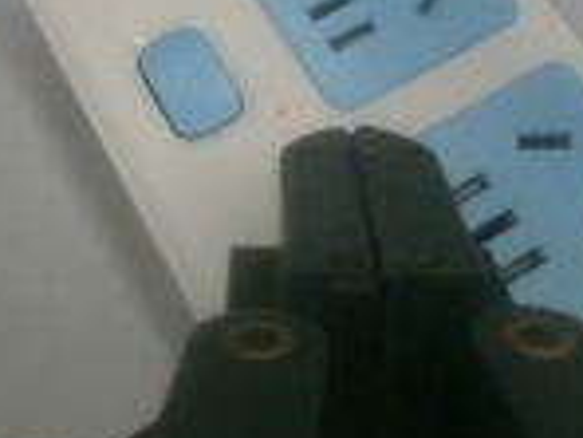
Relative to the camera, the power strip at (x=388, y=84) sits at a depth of 13 cm.
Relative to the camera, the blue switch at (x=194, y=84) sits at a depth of 13 cm.
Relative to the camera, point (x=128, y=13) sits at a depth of 13 cm.
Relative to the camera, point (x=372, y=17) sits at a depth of 13 cm.
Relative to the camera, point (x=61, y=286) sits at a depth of 15 cm.
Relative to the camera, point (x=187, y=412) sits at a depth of 6 cm.
